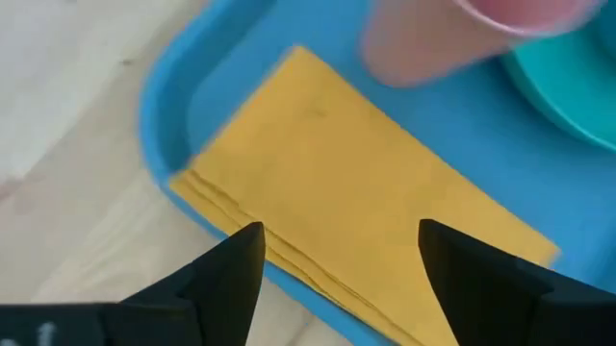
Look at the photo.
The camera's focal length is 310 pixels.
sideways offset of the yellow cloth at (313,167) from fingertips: Left 0.9 centimeters
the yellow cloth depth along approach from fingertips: 9.2 centimeters
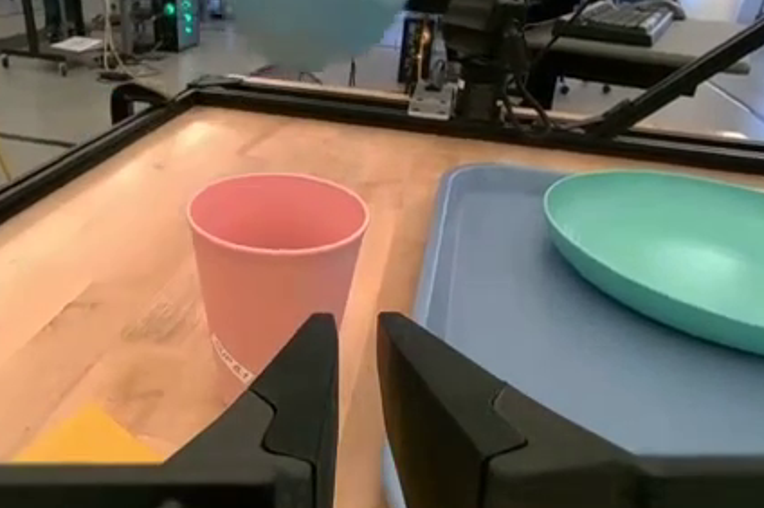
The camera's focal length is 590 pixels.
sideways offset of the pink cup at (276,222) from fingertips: Left 2.2 centimeters
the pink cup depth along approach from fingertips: 18.5 centimeters
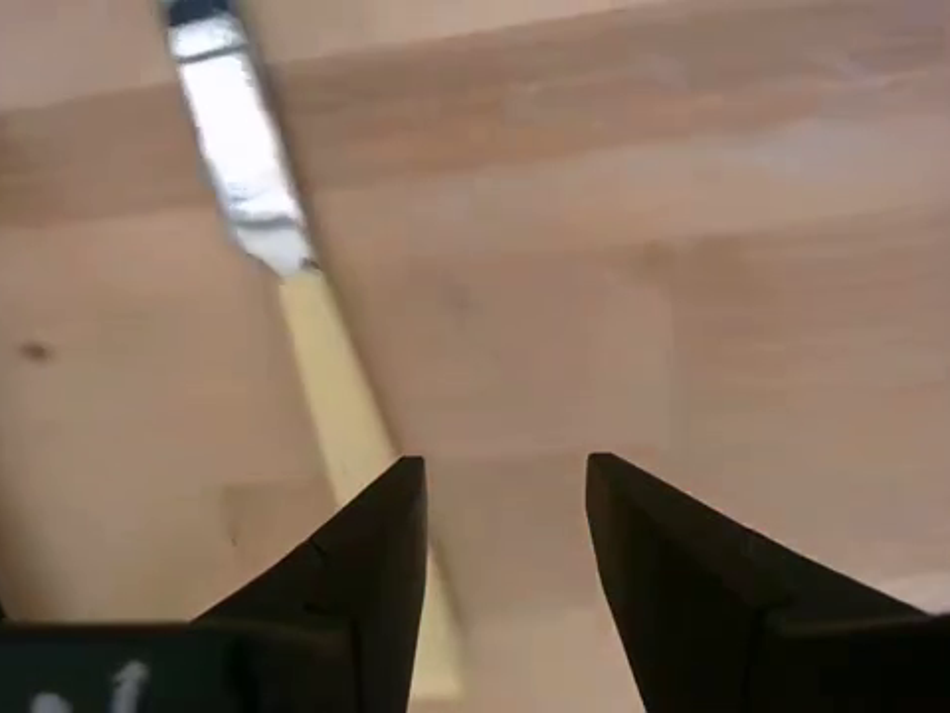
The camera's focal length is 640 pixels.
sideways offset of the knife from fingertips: Left 5.5 centimeters
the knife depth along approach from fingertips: 3.8 centimeters
